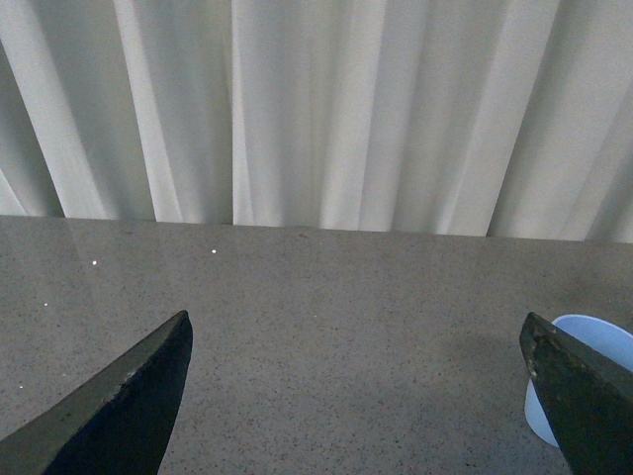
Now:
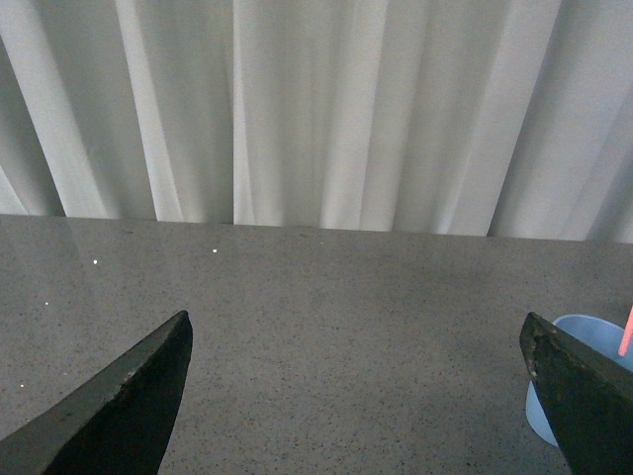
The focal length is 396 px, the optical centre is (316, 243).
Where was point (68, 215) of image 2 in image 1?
[67, 215]
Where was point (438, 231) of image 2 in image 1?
[438, 231]
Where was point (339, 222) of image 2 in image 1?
[338, 222]
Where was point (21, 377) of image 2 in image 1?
[20, 378]
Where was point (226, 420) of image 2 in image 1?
[225, 420]
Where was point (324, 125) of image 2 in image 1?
[323, 125]
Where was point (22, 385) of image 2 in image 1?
[21, 386]
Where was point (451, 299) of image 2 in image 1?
[450, 299]
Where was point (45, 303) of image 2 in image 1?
[45, 304]
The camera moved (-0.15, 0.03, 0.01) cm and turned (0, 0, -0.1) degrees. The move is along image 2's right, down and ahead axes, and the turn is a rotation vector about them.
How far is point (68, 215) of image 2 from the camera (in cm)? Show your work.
In image 1: (67, 215)
Lens distortion: small
Corrected for the turn = (67, 215) rotated by (0, 0, 0.1) degrees = (67, 215)
Shift in x = 67 − 68 = -1 px, too small to triangulate
Depth ≈ 68.9 cm
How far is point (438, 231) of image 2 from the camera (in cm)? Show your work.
In image 1: (438, 231)
Lens distortion: small
Corrected for the turn = (438, 231) rotated by (0, 0, 0.1) degrees = (438, 231)
Shift in x = 438 − 438 = 0 px, too small to triangulate
Depth ≈ 68.9 cm
